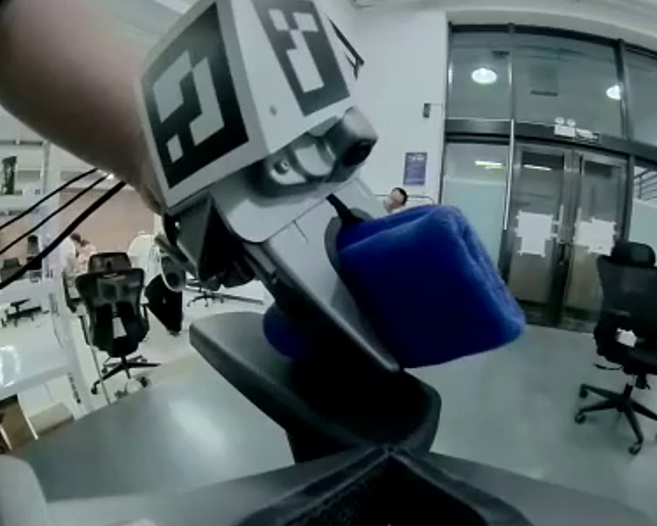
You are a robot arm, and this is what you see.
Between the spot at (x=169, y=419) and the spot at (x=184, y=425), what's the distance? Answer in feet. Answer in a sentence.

The vector from the spot at (x=169, y=419) to the spot at (x=184, y=425) has a length of 0.4 ft.

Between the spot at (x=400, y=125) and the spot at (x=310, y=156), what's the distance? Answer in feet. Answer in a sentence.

The vector from the spot at (x=400, y=125) to the spot at (x=310, y=156) has a length of 12.5 ft.

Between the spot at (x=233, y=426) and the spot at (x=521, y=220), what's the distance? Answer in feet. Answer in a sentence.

The vector from the spot at (x=233, y=426) to the spot at (x=521, y=220) has a length of 11.9 ft.

